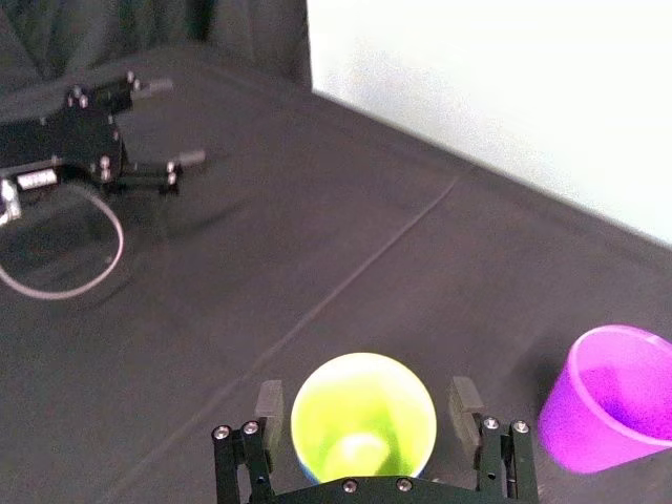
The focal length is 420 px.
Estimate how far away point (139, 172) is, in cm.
29.1
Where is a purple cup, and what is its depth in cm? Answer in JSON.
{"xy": [611, 399], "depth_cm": 25.6}
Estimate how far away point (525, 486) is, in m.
0.131
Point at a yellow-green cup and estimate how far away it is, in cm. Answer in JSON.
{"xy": [362, 421], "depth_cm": 22.8}
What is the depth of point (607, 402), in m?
0.259
